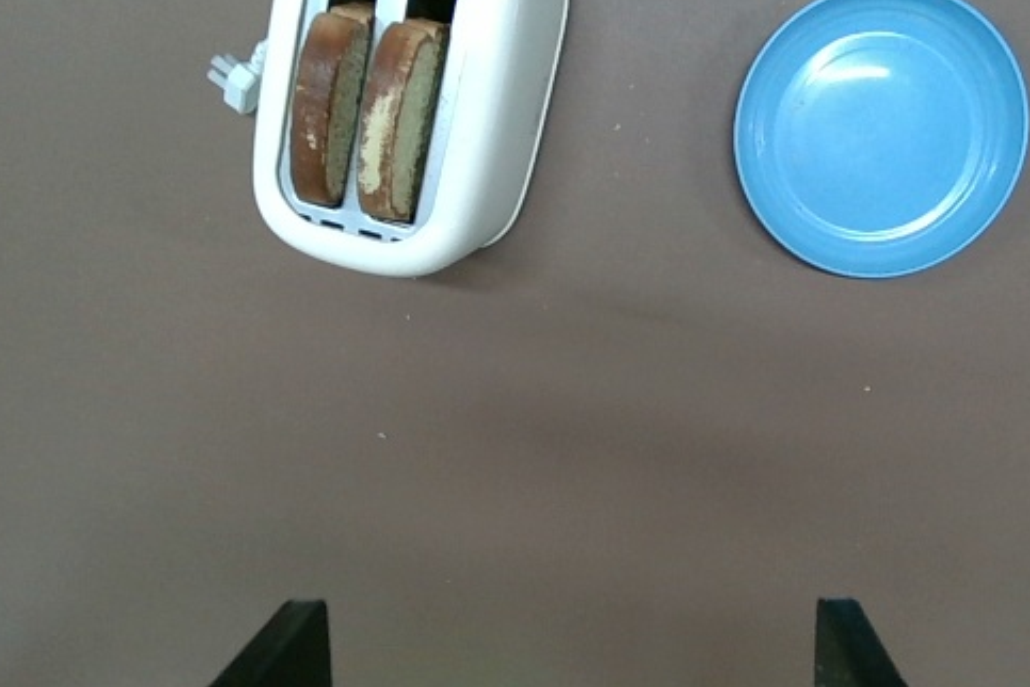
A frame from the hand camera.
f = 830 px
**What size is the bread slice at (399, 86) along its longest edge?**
4.1 inches

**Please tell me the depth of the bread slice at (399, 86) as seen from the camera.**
15.9 inches

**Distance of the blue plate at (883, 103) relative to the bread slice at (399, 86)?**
13.3 inches

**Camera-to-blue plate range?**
22.6 inches

